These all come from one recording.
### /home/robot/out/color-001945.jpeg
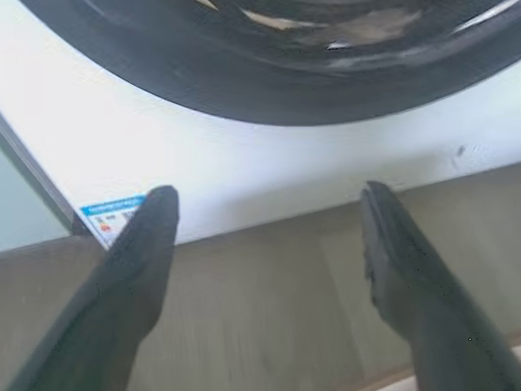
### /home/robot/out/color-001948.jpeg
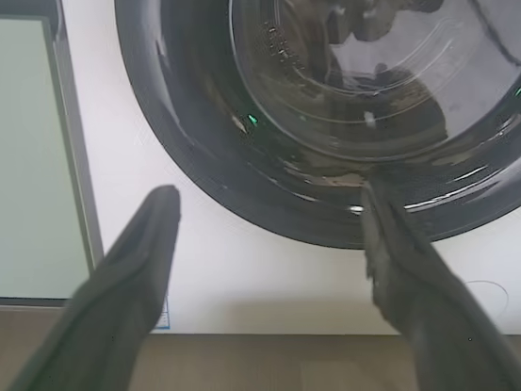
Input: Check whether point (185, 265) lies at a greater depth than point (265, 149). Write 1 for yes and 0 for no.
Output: 1
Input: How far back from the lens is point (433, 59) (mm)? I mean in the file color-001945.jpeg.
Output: 354 mm
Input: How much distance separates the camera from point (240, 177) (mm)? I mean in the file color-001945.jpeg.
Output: 493 mm
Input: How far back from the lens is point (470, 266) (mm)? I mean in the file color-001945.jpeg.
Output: 560 mm
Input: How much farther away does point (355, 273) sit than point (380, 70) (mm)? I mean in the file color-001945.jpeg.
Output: 212 mm
